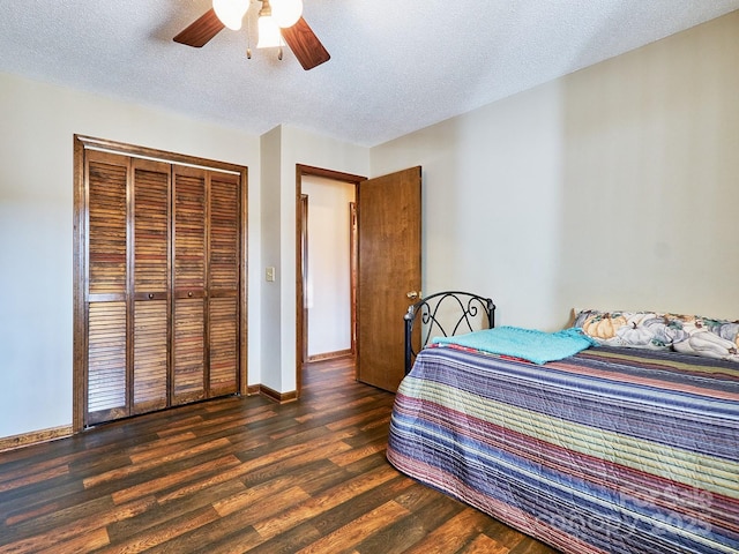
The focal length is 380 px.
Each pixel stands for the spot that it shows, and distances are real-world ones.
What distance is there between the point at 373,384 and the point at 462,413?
199cm

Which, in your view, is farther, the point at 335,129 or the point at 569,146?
the point at 335,129

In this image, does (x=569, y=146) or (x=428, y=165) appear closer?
(x=569, y=146)

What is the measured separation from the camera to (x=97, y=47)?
2.21 meters

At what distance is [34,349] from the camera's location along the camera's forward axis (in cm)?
261

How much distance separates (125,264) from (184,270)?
0.43m

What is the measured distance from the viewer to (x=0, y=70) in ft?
8.11

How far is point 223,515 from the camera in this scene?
180 cm

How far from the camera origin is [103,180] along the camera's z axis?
288 centimetres

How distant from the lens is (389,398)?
347cm

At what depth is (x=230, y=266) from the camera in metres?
3.53

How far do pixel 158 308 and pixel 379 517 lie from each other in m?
2.41

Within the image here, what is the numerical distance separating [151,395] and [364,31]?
10.0 ft

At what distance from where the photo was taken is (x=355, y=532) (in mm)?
1677

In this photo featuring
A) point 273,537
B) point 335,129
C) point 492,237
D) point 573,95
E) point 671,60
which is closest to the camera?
point 273,537

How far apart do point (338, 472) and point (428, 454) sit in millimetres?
533

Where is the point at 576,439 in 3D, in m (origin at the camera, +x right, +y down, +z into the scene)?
(0.83, 0.65, 1.53)

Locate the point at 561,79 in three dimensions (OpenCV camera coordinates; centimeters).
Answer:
(128, -132, 255)

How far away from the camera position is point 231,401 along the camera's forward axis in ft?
11.3

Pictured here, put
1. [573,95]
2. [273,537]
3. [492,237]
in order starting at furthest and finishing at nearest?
[492,237] > [573,95] > [273,537]

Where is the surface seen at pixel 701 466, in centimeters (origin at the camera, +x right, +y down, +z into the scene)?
(108, 62, 125)

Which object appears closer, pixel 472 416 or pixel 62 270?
pixel 472 416

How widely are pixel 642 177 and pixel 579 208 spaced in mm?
372
